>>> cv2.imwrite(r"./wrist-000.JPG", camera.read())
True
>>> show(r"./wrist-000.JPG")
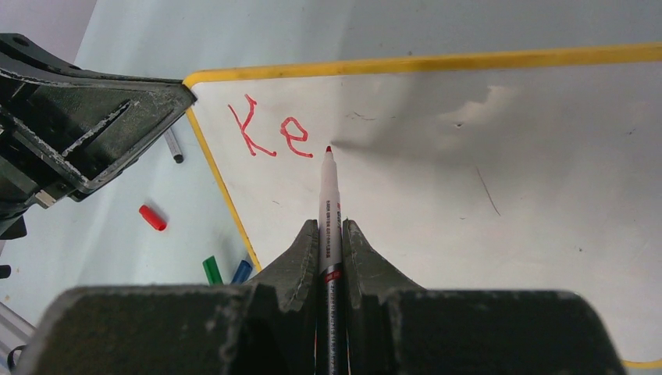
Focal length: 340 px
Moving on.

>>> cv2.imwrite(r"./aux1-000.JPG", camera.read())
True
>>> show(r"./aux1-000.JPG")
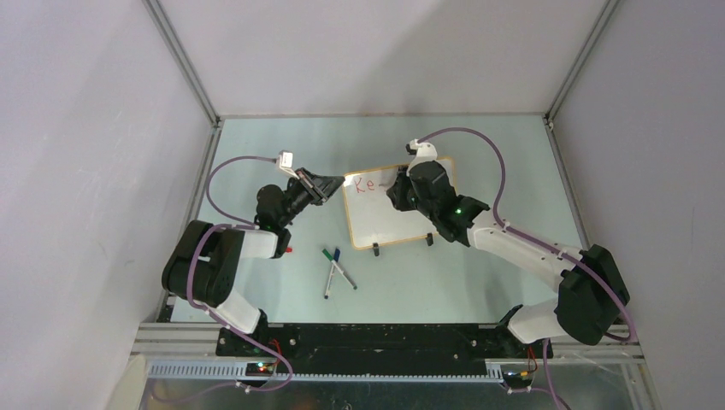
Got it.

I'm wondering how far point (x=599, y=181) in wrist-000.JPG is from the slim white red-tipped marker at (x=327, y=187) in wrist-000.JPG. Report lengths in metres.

0.125 metres

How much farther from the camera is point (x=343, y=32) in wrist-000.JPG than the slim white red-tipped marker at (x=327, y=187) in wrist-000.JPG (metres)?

0.208 metres

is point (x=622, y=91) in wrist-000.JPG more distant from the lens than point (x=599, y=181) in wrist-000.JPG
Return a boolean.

False

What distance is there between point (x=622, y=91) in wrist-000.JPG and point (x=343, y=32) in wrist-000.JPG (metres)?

0.294 metres

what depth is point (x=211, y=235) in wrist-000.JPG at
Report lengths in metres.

0.386 metres

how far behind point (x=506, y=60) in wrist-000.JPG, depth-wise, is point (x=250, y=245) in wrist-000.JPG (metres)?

0.145 metres

